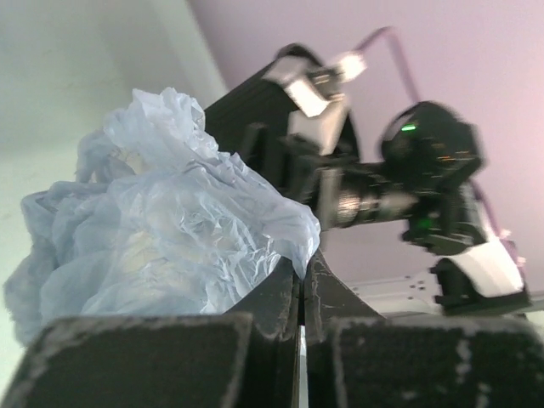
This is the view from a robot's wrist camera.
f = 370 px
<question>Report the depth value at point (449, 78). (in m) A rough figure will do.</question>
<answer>0.69 m</answer>
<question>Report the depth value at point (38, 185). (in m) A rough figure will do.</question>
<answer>0.47 m</answer>
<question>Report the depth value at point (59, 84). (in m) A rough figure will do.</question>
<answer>0.53 m</answer>
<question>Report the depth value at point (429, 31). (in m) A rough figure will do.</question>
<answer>0.68 m</answer>
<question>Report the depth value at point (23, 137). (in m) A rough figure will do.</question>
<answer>0.47 m</answer>
